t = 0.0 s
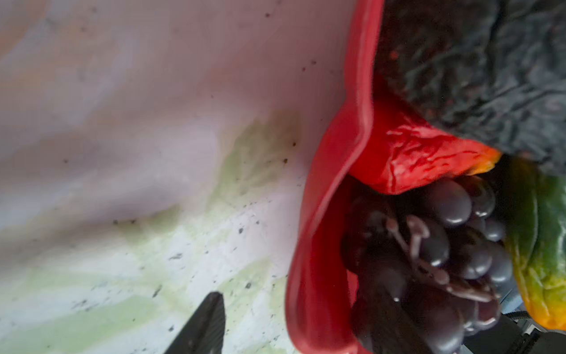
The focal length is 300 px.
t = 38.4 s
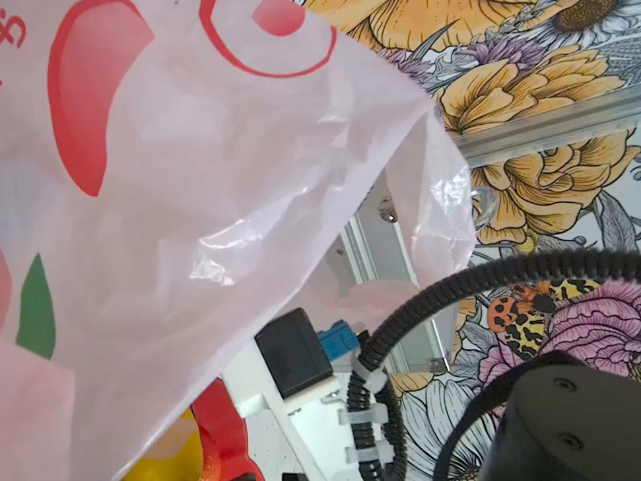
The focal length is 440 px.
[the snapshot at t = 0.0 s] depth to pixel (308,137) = 12.7cm
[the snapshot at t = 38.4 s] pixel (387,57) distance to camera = 62.7cm
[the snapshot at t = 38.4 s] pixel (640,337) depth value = 72.5cm
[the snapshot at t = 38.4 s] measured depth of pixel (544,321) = 76.9cm
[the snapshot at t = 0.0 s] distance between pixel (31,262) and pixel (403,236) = 11.6cm
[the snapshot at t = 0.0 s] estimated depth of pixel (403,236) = 10.8cm
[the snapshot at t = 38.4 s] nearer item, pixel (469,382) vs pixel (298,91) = pixel (298,91)
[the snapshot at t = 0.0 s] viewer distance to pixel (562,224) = 11.4cm
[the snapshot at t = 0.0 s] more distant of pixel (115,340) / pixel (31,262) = pixel (115,340)
